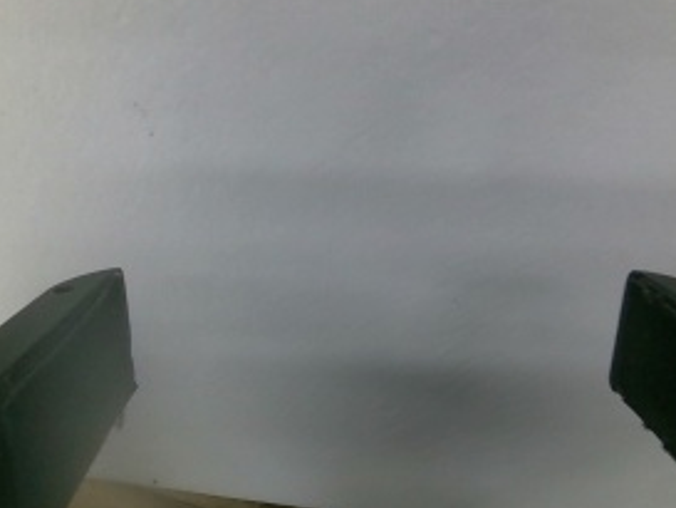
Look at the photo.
- If you measured straight from the spot at pixel (546, 28) to the spot at pixel (95, 219) with a ruler, what would you get? No need to be exact. Write numbers in words.
- One hundred twenty-one millimetres
- what depth is the spot at pixel (295, 434) at
No need to be exact. Write numbers in words.
- One hundred fifty-five millimetres
- the camera and the spot at pixel (268, 224) more than 90 millimetres apart?
- Yes
- How far is the spot at pixel (546, 28) from me, looking through this camera? No need to be exact. Write numbers in words.
- One hundred twenty-six millimetres
